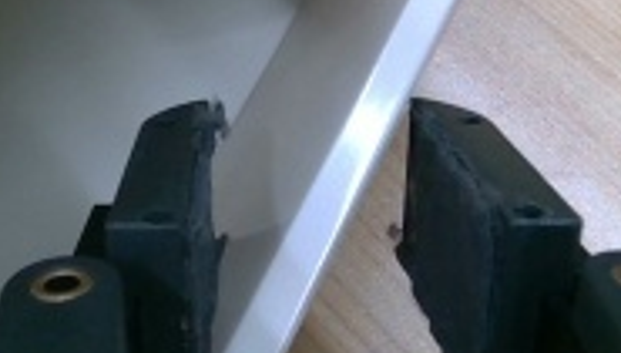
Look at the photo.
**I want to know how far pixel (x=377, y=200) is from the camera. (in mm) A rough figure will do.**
158 millimetres.

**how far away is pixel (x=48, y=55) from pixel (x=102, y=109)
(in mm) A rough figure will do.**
21 millimetres.

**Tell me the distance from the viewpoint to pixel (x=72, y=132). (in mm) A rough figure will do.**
163 millimetres.

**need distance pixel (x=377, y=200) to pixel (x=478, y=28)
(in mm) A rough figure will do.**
51 millimetres.

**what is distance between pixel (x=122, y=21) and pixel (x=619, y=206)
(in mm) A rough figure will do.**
119 millimetres.

